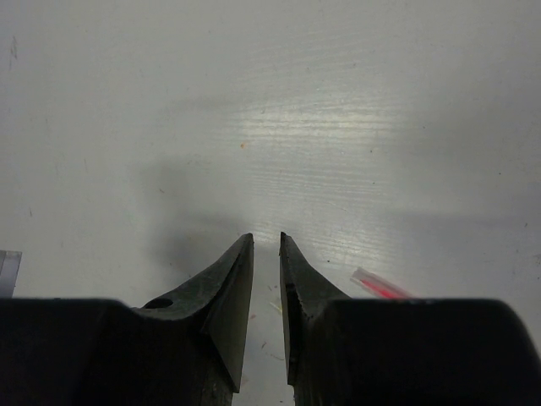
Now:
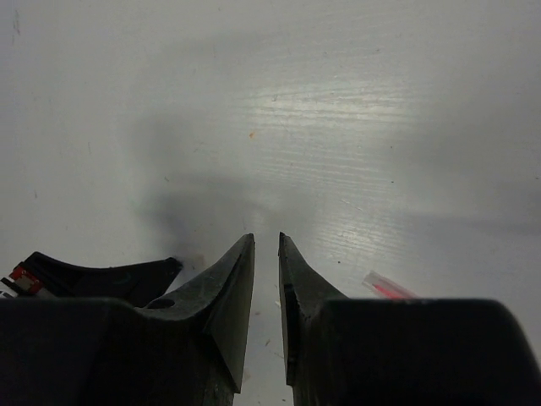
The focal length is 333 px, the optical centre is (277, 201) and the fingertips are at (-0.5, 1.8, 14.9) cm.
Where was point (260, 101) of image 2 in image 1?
[250, 114]
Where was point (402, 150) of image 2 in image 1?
[383, 153]
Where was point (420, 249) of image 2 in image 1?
[403, 244]
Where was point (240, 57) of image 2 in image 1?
[230, 74]
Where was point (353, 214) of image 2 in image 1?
[339, 215]
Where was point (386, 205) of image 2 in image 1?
[369, 204]
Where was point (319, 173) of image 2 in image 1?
[307, 178]
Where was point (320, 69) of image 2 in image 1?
[304, 83]
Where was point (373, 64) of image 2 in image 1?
[351, 77]
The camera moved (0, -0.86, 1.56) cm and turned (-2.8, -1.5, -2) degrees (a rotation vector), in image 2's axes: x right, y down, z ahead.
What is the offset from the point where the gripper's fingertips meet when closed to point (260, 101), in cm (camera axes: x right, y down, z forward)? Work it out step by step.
Same point in image 1: (250, 114)
Lens distortion: small
Corrected for the turn = (250, 114) rotated by (2.8, 1.5, 2) degrees = (262, 96)
Shift in y = 96 - 101 = -5 px, too small to triangulate
Depth: about 24.3 cm
Right of the camera = (x - centre x) * depth / focal length = (260 - 277) * 24.3 / 333 = -1.2 cm
Down from the camera = (y - centre y) * depth / focal length = (101 - 201) * 24.3 / 333 = -7.3 cm
From the fingertips = (right, down, depth) - fingertips = (-1.2, -7.3, 24.3) - (-0.5, 1.8, 14.9) = (-0.7, -9.1, 9.4) cm
If I closed now, would that point be between the fingertips? no
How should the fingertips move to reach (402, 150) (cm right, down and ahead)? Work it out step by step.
Same point in image 1: (383, 153)
Lens distortion: small
Corrected for the turn = (383, 153) rotated by (2.8, 1.5, 2) degrees = (396, 140)
Shift in y = 140 - 150 = -10 px
Pixels from centre = 140 - 201 = -61 px
Depth = (focal length * move down - pixels from centre * move ahead) / shift = (333 * (-0.86) - (-61) * 1.56) / (-10) = (-286.38 - (-95.16)) / (-10) = -191.22 / (-10) = 19.1 cm
Right of the camera = (x - centre x) * depth / focal length = (402 - 277) * 19.1 / 333 = 7.2 cm
Down from the camera = (y - centre y) * depth / focal length = (150 - 201) * 19.1 / 333 = -2.9 cm
From the fingertips = (right, down, depth) - fingertips = (7.2, -2.9, 19.1) - (-0.5, 1.8, 14.9) = (7.7, -4.7, 4.2) cm
If I closed now, would that point be between the fingertips? no
